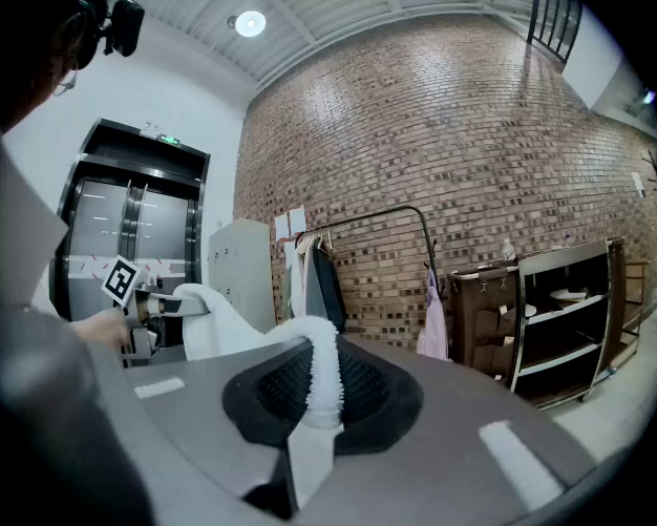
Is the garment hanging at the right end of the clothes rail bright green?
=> No, the garment at that end of the rail is a pale pinkish purple.
How much distance lies between point (x=283, y=265) and the cloth at pixel (x=322, y=376), point to point?
=> 1.77 m
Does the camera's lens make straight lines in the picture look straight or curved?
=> Curved, like a fisheye view.
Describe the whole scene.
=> A wide view shows a room with a large brick wall, dark-framed double doors on the left and a clothes rail with garments hanging from it. A dark cart with shelves stands on the right. In the foreground is a grey surface with a black piece and a white ribbed part on it, and a person is partly visible at the left edge with a hand near a black-and-white square marker.
Depth-wise, which is further back, point (x=255, y=185) or the cloth at pixel (x=322, y=376)?
=> point (x=255, y=185)
